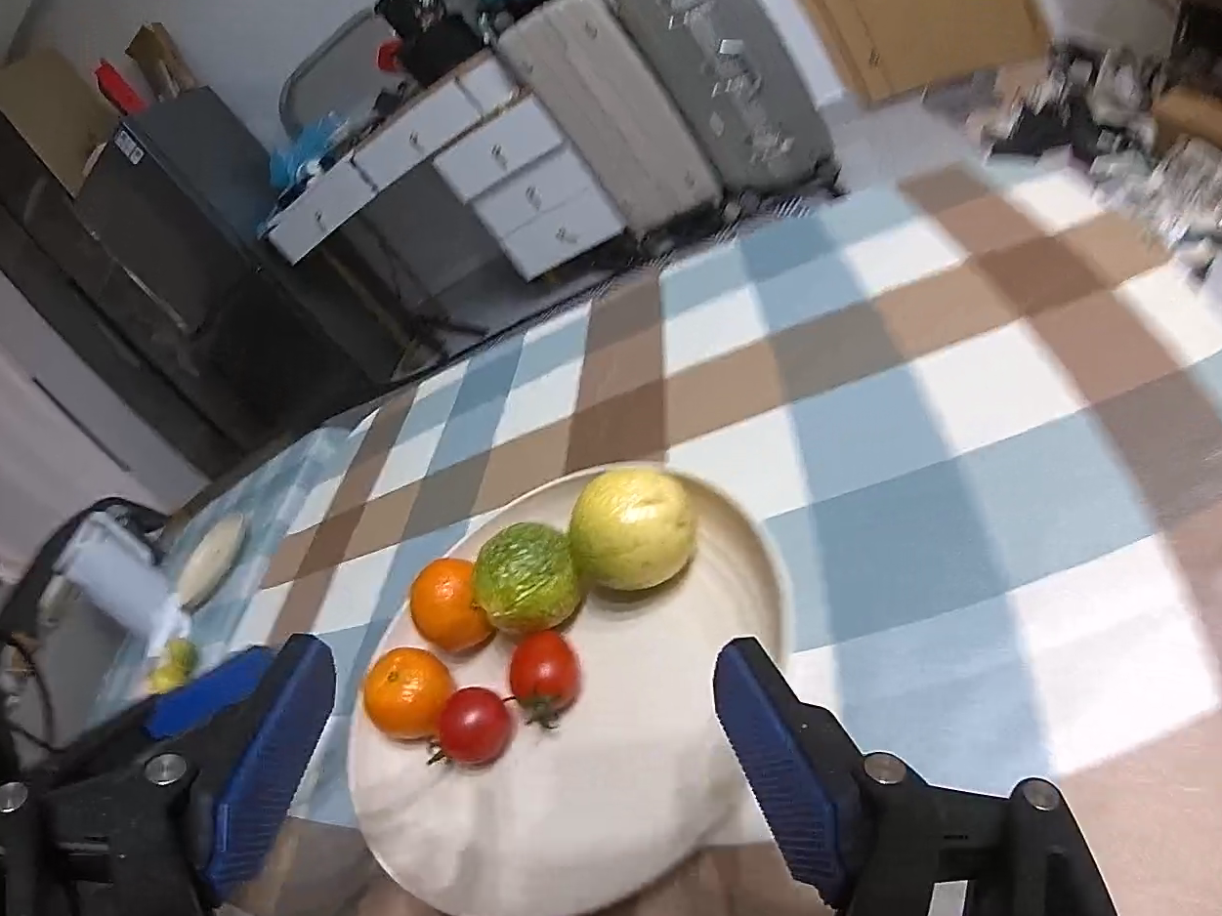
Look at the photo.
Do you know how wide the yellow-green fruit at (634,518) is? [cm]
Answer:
4.8
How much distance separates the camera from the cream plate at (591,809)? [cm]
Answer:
19.1
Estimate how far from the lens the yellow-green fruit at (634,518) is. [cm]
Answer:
21.6
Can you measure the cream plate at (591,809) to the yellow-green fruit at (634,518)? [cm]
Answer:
10.7
